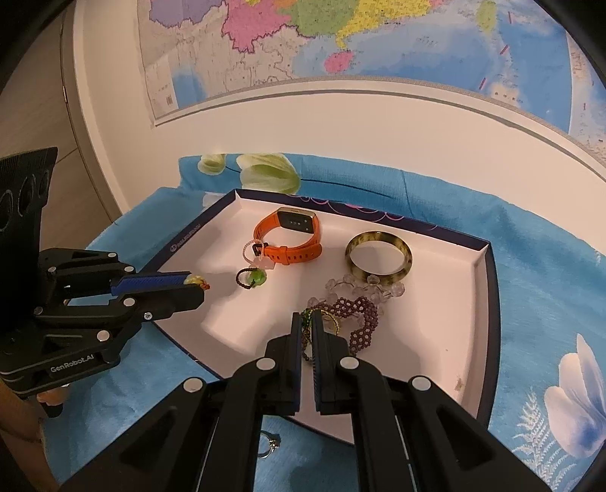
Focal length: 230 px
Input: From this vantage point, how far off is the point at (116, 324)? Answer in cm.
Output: Roughly 8.4 centimeters
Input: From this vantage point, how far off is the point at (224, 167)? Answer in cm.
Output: Roughly 37.3 centimeters
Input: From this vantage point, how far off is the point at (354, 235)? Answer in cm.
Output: Roughly 22.8 centimeters
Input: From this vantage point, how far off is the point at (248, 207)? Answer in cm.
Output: Roughly 28.6 centimeters
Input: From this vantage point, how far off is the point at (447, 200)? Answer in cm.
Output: Roughly 21.7 centimeters
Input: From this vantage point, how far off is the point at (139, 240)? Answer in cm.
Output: Roughly 28.4 centimeters
